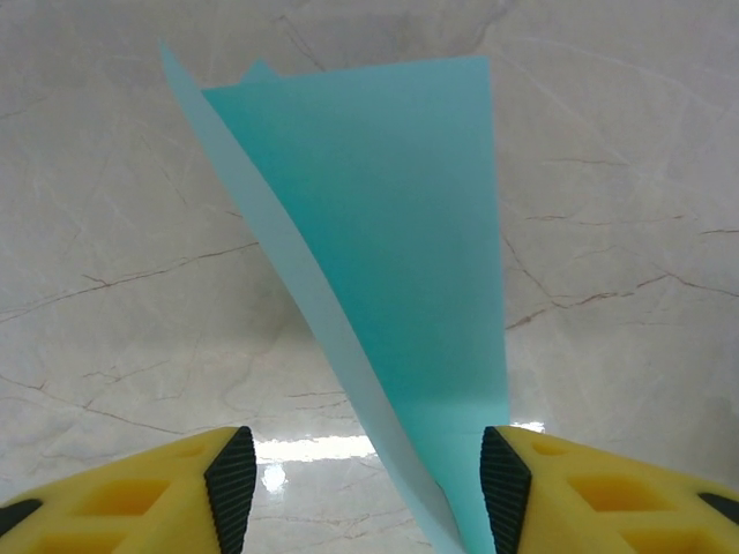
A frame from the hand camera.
fingertip line-up move for the turquoise paper at <358, 173> = 0 cm to the left and 4 cm up.
